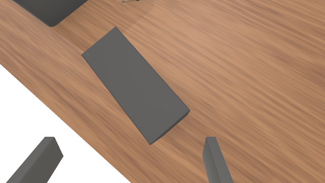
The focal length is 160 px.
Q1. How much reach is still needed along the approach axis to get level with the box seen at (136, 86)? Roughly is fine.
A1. 1 in

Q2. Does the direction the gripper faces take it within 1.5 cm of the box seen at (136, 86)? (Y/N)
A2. N

